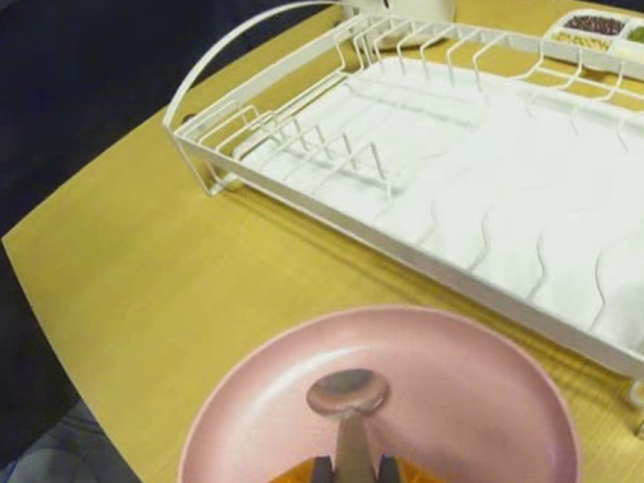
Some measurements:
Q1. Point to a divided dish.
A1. column 623, row 37

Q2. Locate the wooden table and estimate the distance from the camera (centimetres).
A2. column 166, row 278, 38.5 cm

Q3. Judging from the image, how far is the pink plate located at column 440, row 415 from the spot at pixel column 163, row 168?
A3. 41.7 cm

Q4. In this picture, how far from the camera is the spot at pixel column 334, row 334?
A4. 26.3 cm

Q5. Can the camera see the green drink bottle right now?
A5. no

